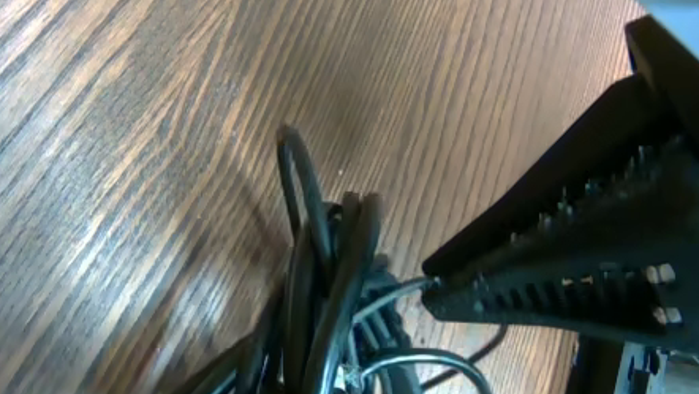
I'd like the distance from the camera to the point at column 98, row 203.
=> 14.2 cm.
I'd like the distance from the camera to the point at column 649, row 339.
=> 14.2 cm.
I'd like the distance from the camera to the point at column 179, row 253.
=> 15.8 cm.
I'd like the distance from the camera to the point at column 494, row 94.
=> 28.1 cm.
I'd like the distance from the camera to the point at column 214, row 215.
=> 16.7 cm.
I'd like the distance from the camera to the point at column 87, row 358.
=> 13.7 cm.
